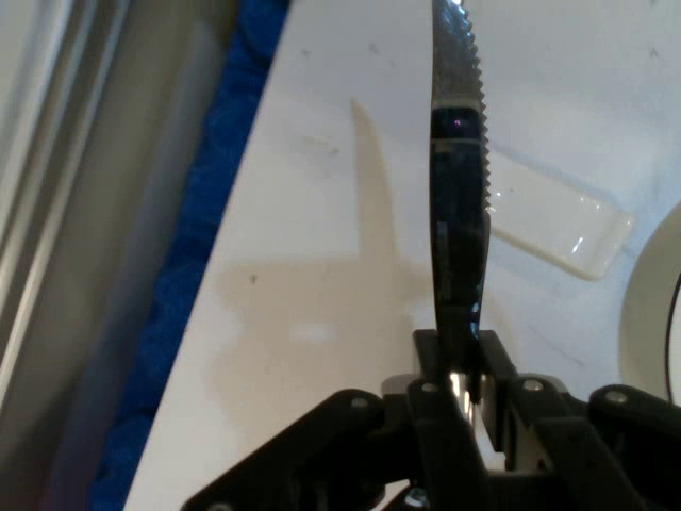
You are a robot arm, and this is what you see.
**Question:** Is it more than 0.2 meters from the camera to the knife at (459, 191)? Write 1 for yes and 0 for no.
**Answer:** 0

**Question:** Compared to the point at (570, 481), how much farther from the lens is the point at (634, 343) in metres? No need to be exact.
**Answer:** 0.20 meters.

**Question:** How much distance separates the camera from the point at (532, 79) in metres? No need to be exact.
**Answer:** 0.30 meters.

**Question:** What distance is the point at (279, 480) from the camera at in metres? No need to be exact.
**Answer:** 0.11 meters.

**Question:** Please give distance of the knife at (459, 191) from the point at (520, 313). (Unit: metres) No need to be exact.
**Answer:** 0.16 meters.

